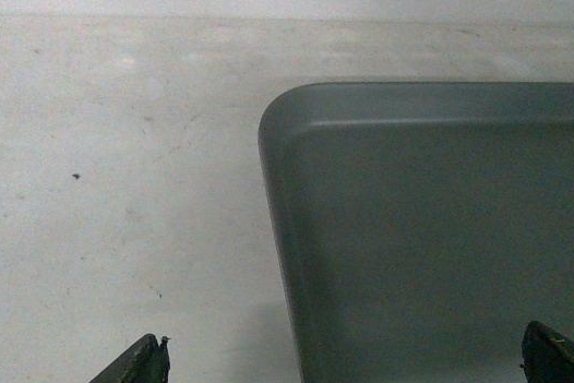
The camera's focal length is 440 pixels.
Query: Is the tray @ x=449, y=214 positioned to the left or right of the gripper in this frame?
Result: right
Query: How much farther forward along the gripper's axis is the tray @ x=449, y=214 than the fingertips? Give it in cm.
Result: 8.0 cm
